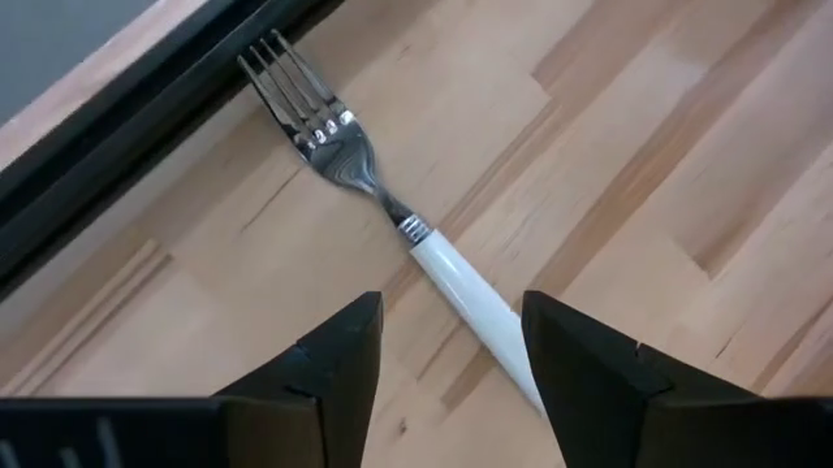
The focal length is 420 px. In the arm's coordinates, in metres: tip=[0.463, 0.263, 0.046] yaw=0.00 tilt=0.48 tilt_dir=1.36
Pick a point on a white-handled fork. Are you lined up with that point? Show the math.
White-handled fork: at (449, 280)
Where the gripper would land: (435, 305)
Error right in the image ≈ 0.005 m
Error up in the image ≈ 0.009 m
Image right, in the arm's axes = (cos(yaw), sin(yaw)) = (cos(0.00), sin(0.00)) = (1.000, 0.000)
Image up, in the arm's axes = (-sin(yaw), cos(yaw)) = (0.000, 1.000)
Move = error right × image right + error up × image up = 0.005 × (1.000, 0.000) + 0.009 × (0.000, 1.000) = (0.005, 0.009) m
Goal = tip + move = (0.463, 0.263) + (0.005, 0.009) = (0.468, 0.272) m
Distance to move = √(0.005² + 0.009²) = 0.010 m
Lined up (within 0.02 m)? 0.010 < 0.02, so yes
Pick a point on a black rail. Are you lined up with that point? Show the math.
Black rail: at (143, 124)
Where the gripper would land: (435, 305)
Error right in the image ≈ -0.094 m
Error up in the image ≈ 0.057 m
Image right, in the arm's axes = (cos(yaw), sin(yaw)) = (cos(0.00), sin(0.00)) = (1.000, 0.000)
Image up, in the arm's axes = (-sin(yaw), cos(yaw)) = (0.000, 1.000)
Move = error right × image right + error up × image up = -0.094 × (1.000, 0.000) + 0.057 × (0.000, 1.000) = (-0.094, 0.057) m
Goal = tip + move = (0.463, 0.263) + (-0.094, 0.057) = (0.369, 0.320) m
Distance to move = √((-0.094)² + 0.057²) = 0.110 m
Lined up (within 0.02 m)? 0.110 ≥ 0.02, so no
